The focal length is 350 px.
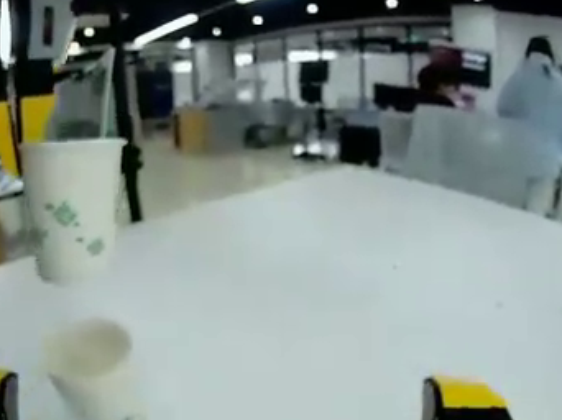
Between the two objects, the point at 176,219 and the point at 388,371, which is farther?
the point at 176,219

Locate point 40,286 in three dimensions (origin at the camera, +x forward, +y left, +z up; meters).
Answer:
(0.469, 0.398, -0.127)

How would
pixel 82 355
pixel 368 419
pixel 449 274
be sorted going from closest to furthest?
pixel 82 355 → pixel 368 419 → pixel 449 274

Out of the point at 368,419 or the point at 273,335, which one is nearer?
the point at 368,419

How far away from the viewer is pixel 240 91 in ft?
18.801

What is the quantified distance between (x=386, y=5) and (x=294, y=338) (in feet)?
19.388

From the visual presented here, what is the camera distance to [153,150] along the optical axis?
581.9 centimetres

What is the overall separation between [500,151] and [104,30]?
6.585 meters

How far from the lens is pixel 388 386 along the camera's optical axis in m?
0.322

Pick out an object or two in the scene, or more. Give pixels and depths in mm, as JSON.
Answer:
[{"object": "white tabletop", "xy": [363, 338], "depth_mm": 398}, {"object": "held cup", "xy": [74, 209], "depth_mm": 162}]

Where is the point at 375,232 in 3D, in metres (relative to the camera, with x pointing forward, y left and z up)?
(0.715, -0.200, -0.045)

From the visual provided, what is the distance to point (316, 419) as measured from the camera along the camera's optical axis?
11.17 inches

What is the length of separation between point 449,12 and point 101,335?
19.177 feet

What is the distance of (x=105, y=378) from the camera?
19.3 cm

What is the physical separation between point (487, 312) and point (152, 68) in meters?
6.304

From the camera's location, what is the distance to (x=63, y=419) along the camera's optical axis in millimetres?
244

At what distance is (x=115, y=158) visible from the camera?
17.8 cm

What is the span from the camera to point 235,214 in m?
0.804
